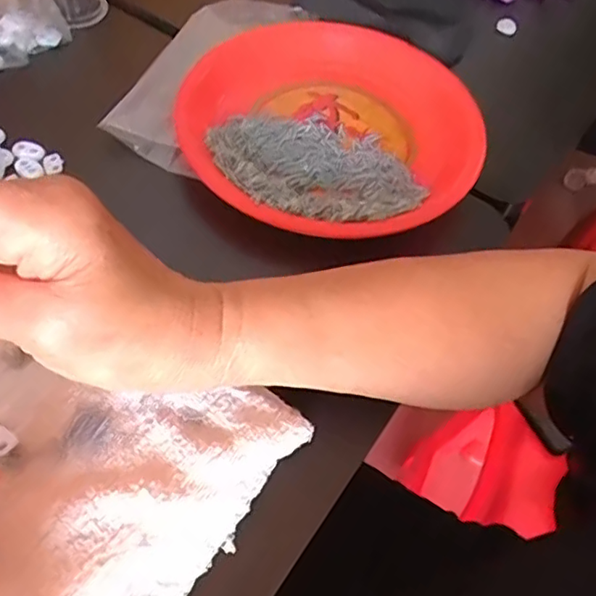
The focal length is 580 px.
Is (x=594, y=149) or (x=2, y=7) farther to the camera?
(x=594, y=149)

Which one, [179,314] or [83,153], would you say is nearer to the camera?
[179,314]

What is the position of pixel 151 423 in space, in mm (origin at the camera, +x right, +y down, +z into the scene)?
(-74, 64, 292)

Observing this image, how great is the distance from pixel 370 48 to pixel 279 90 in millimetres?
91

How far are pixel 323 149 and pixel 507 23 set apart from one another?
0.989ft

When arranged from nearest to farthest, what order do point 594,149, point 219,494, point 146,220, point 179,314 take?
point 179,314 < point 219,494 < point 146,220 < point 594,149

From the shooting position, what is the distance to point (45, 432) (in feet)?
0.929

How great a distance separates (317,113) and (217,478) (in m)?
0.310

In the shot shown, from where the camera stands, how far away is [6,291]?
200 millimetres

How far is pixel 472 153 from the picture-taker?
41.7 cm

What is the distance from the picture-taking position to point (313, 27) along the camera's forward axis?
478 mm

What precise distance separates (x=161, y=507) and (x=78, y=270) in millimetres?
122

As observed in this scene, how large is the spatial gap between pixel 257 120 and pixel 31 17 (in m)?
0.220

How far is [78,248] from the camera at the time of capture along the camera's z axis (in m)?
0.194

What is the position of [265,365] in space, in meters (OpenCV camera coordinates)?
(-0.014, 0.029, 0.252)

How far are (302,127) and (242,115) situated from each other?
47 millimetres

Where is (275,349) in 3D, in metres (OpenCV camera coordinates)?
(-0.010, 0.022, 0.250)

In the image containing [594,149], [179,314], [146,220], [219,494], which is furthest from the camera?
[594,149]

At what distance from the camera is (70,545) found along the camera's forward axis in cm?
25.3

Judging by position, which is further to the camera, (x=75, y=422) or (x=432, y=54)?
(x=432, y=54)

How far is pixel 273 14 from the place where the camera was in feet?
1.760

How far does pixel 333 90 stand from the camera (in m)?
0.482

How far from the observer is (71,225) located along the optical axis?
193mm
